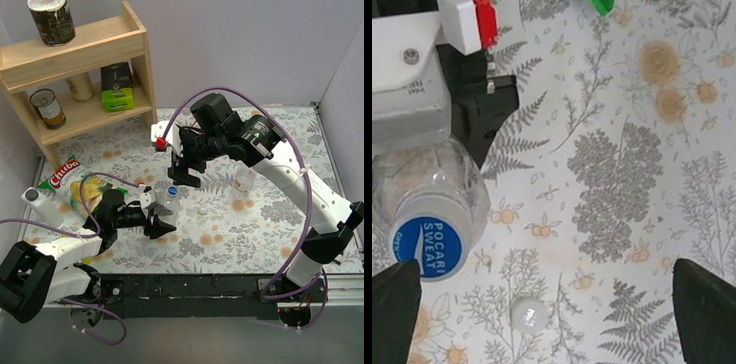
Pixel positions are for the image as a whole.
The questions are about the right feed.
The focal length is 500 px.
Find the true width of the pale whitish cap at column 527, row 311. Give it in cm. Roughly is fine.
3

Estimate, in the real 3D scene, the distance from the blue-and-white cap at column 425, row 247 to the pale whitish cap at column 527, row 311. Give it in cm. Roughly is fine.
28

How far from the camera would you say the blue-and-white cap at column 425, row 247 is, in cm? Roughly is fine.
18

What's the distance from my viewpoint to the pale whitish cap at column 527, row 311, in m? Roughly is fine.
0.44

